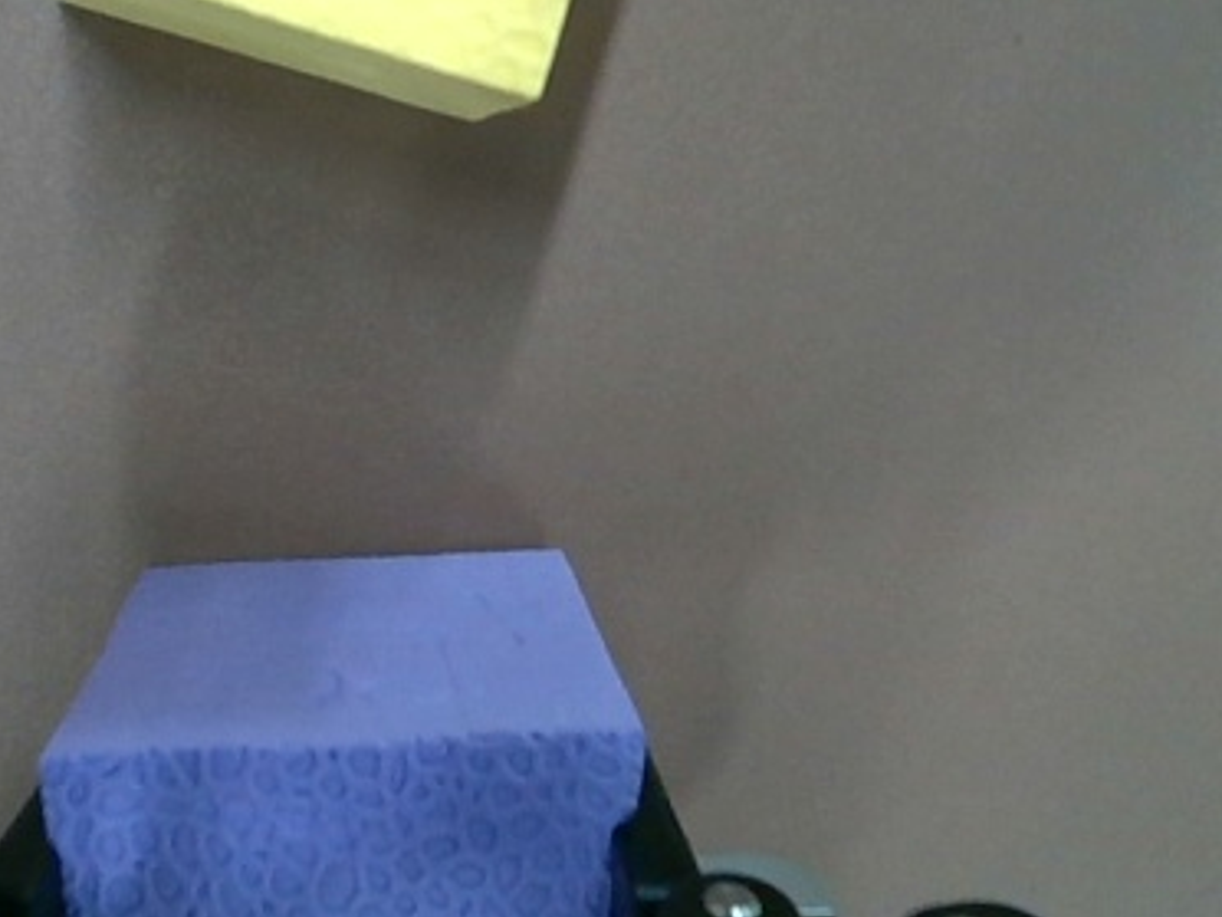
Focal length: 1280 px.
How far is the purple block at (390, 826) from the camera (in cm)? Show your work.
True span ≈ 5.3 cm
Endpoints: (50, 826), (612, 826)
Span in pixels = 612 - 50 = 562 px
Distance from the camera = focal length · true span / span in pixels = 1280 · 5.3 / 562 = 12.1 cm
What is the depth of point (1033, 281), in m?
0.184
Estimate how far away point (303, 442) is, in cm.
18.0
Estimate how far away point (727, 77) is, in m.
0.178
